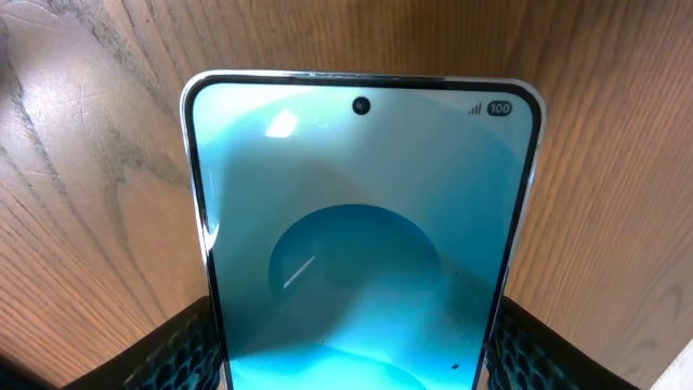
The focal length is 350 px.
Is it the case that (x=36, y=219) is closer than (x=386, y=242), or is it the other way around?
(x=386, y=242)

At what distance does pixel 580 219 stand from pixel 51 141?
0.369 m

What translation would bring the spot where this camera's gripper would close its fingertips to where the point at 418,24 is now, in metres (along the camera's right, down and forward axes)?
(0.035, -0.119, 0.080)

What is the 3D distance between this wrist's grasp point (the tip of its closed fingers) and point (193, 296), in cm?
20.7

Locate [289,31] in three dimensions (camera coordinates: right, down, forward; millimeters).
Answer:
(-28, -77, 166)

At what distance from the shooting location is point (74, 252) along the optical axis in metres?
0.219

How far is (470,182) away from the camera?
7.2cm

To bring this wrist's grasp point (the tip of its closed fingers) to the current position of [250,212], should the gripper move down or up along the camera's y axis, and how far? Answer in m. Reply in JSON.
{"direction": "up", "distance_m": 0.030}

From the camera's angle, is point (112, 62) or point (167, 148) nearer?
point (112, 62)

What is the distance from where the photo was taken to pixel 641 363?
54.9 centimetres

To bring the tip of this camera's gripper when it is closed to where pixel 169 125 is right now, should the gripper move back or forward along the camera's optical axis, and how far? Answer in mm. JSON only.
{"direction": "forward", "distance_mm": 86}

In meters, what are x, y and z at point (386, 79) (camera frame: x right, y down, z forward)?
(0.007, -0.022, 0.066)

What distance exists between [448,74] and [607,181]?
0.580 feet

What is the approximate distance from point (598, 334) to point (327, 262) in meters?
0.515

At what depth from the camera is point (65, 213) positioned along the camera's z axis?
0.201 m

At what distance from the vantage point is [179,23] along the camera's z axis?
15.5 centimetres

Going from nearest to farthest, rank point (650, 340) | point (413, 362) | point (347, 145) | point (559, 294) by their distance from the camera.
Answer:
point (347, 145) < point (413, 362) < point (559, 294) < point (650, 340)

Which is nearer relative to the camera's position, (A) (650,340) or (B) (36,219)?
(B) (36,219)

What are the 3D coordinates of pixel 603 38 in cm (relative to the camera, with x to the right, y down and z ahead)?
(14.6, -9.0, 19.9)

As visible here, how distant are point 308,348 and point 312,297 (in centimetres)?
1.6

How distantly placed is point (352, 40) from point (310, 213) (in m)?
0.127

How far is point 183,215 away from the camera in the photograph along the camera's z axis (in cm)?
21.7

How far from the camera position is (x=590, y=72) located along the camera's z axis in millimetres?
211

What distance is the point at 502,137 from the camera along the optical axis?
6.9cm

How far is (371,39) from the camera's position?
17.5 cm

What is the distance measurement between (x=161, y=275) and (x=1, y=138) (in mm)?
118

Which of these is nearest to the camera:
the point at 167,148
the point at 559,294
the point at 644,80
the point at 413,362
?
the point at 413,362
